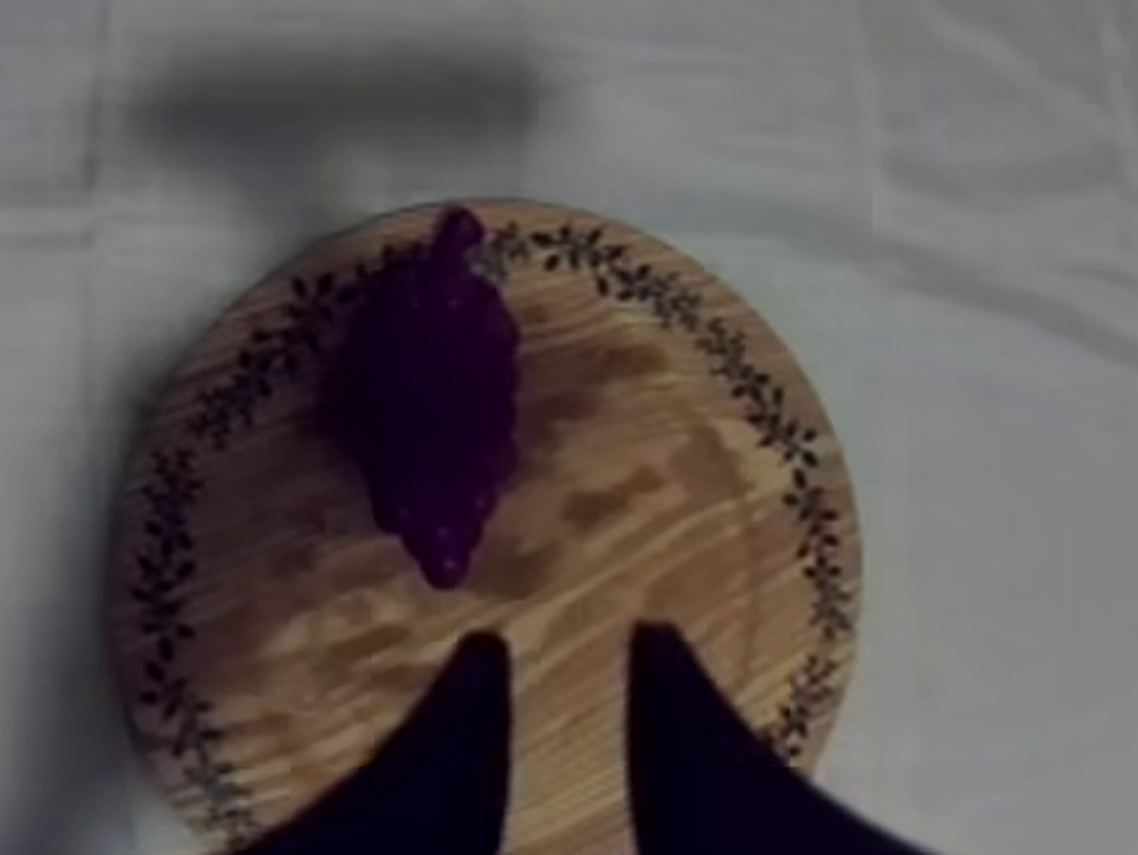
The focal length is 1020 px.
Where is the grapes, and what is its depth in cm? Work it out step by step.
Position in the image: (432, 417)
Edges: (415, 561), (427, 239)
Apparent size = √((427 - 415)² + (561 - 239)²) = 322 px
Physical size ≈ 11.3 cm
Depth = focal length · physical size / apparent size = 1020 · 11.3 / 322 = 35.8 cm
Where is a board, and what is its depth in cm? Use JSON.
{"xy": [671, 534], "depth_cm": 40.7}
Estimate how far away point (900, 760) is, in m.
0.449
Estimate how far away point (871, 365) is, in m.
0.442
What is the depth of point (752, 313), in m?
0.413
